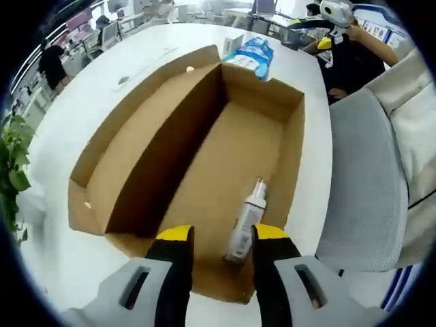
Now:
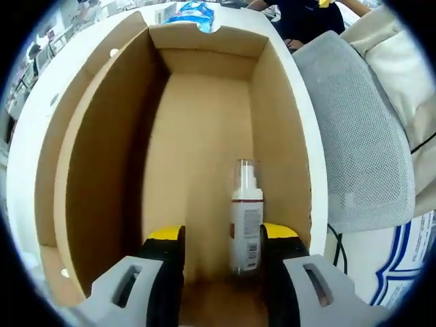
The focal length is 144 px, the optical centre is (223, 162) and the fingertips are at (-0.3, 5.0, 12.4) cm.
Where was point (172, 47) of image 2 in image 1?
[235, 83]
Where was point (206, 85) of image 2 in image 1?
[252, 118]
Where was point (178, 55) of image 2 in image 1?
[238, 89]
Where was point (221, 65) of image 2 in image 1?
[267, 106]
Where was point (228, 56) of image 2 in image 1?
[273, 101]
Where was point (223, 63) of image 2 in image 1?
[268, 105]
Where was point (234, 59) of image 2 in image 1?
[277, 104]
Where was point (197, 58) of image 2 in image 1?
[250, 96]
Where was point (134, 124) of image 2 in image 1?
[193, 131]
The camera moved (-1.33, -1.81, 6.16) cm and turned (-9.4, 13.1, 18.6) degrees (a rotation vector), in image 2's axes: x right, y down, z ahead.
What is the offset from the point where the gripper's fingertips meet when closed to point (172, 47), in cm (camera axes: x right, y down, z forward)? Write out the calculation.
Match in image 1: (235, 83)
Lens distortion: too large to triangulate
Depth ~ 13.4 cm
Right of the camera ~ -6.6 cm
Down from the camera ~ -14.9 cm
From the fingertips = (right, down, depth) - fingertips = (-6.6, -14.9, 13.4) - (-0.3, 5.0, 12.4) = (-6.3, -19.9, 1.0) cm
Between the fingers? no
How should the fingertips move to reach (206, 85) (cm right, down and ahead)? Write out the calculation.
Match in image 1: (252, 118)
Lens distortion: too large to triangulate
Depth ~ 18.6 cm
Right of the camera ~ -2.5 cm
Down from the camera ~ -11.1 cm
From the fingertips = (right, down, depth) - fingertips = (-2.5, -11.1, 18.6) - (-0.3, 5.0, 12.4) = (-2.2, -16.1, 6.2) cm
Between the fingers? no
